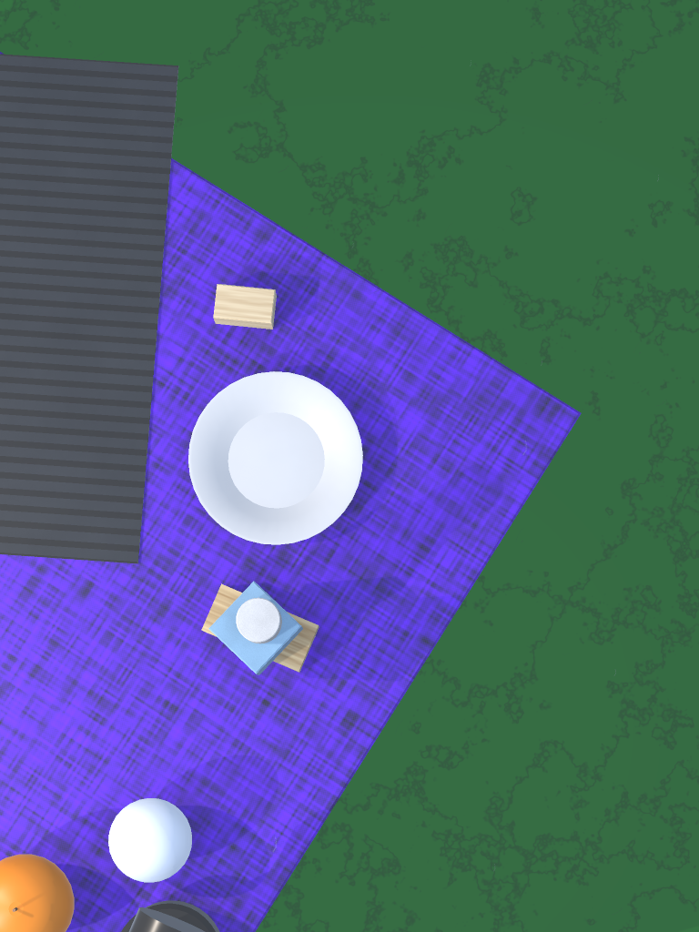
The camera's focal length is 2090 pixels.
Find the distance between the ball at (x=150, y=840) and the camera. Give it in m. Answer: 1.65
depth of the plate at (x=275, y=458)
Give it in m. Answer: 1.75
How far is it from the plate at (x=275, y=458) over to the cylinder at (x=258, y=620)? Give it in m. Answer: 0.18
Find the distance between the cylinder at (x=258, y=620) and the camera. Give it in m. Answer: 1.62
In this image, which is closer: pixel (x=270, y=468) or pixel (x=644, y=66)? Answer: pixel (x=270, y=468)
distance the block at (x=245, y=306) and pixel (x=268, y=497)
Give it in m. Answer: 0.16
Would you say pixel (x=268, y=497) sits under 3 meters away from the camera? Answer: yes
